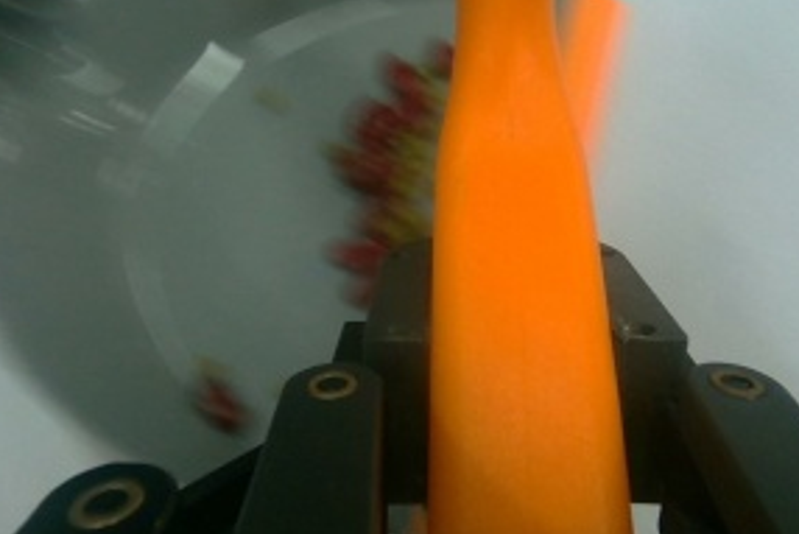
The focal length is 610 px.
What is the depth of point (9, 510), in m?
0.141
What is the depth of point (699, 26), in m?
0.191
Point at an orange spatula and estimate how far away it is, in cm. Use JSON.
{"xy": [529, 493], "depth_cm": 6.6}
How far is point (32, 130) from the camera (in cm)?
19.2
